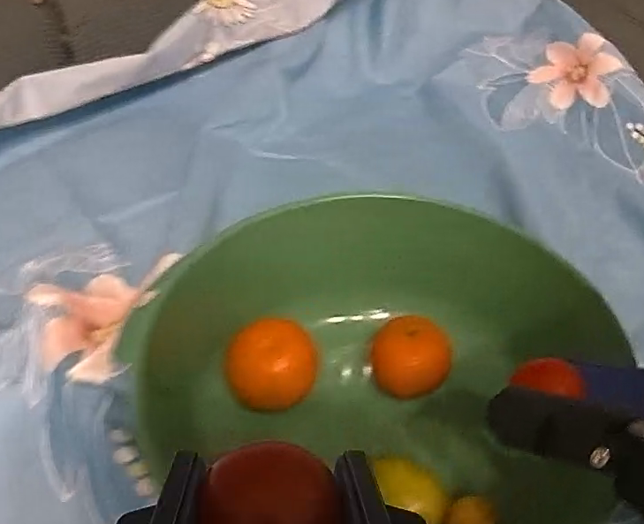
Work out which of pixel (x=101, y=497) and pixel (x=543, y=78) is closer to the camera. Format: JSON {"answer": "pixel (x=101, y=497)"}
Work out which of pixel (x=215, y=328) and pixel (x=465, y=43) is closer to the camera. Format: JSON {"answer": "pixel (x=215, y=328)"}
What is the distance between pixel (x=288, y=213) and pixel (x=465, y=43), measured point to point in inches? No need to be exact. Format: JSON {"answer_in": 18}
Let me know the depth of pixel (x=27, y=502). Measure in inches. No need to be exact. Format: JSON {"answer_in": 9}
distance camera pixel (x=288, y=213)
Measure in inches. No need to be exact. Format: JSON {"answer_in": 11}
